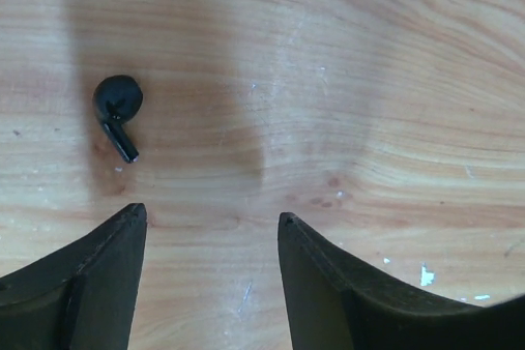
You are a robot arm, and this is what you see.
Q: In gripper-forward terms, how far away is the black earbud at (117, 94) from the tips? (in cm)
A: 2.2 centimeters
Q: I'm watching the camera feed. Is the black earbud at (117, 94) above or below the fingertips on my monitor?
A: above
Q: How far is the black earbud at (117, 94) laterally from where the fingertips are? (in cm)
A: left 3.1 centimeters
